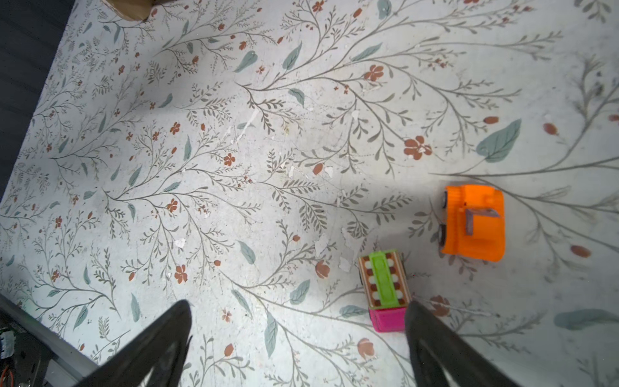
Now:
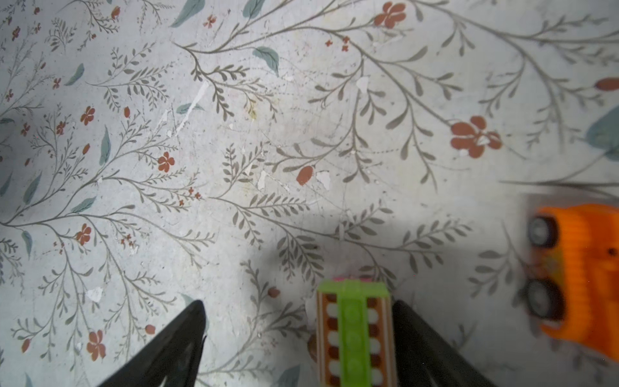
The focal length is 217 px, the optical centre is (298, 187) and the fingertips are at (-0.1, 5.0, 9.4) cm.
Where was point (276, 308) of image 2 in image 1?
[297, 247]
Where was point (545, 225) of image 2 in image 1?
[445, 195]
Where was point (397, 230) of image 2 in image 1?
[370, 201]
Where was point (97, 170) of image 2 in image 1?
[182, 164]
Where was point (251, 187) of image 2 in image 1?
[284, 176]
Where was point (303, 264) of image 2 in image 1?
[314, 221]
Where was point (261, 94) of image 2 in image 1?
[293, 119]
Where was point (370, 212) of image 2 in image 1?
[355, 191]
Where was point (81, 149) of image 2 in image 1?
[170, 150]
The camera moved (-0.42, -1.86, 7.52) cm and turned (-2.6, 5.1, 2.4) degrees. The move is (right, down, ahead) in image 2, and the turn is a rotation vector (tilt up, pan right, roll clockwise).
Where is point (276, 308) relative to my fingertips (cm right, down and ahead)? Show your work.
In image 1: (297, 247)
Lens distortion: small
Corrected for the turn = (297, 247) rotated by (2.6, -5.1, -2.4) degrees = (280, 237)
Parallax in y = 237 - 308 = -71 px
Pixels from centre = 237 - 187 = 50 px
Depth = (focal length × move down - pixels from centre × move ahead) / parallax = (217 × (-1.86) - 50 × 7.52) / (-71) = (-403.62 - 376) / (-71) = -779.62 / (-71) = 11.0 cm
Right of the camera ≈ -1.1 cm
Down from the camera ≈ 5.7 cm
From the fingertips = (right, down, depth) - fingertips = (-1.1, 5.7, 11.0) - (-0.1, 5.0, 9.4) = (-1.0, 0.7, 1.6) cm
Would closing now pinch that exact spot? maybe
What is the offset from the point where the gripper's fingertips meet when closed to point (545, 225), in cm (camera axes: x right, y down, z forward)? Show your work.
In image 1: (445, 195)
Lens distortion: small
Corrected for the turn = (445, 195) rotated by (2.6, -5.1, -2.4) degrees = (418, 180)
Parallax in x = 418 - 545 = -127 px
Pixels from centre = 418 - 298 = 120 px
Depth = (focal length × move right - pixels from centre × move ahead) / parallax = (217 × (-0.42) - 120 × 7.52) / (-127) = (-91.14 - 902.4) / (-127) = -993.54 / (-127) = 7.8 cm
Right of the camera = (x - centre x) × depth / focal length = (545 - 298) × 7.8 / 217 = 8.9 cm
Down from the camera = (y - centre y) × depth / focal length = (225 - 187) × 7.8 / 217 = 1.4 cm
From the fingertips = (right, down, depth) - fingertips = (8.9, 1.4, 7.8) - (-0.1, 5.0, 9.4) = (9.0, -3.6, -1.6) cm
Would closing now pinch that exact spot? no
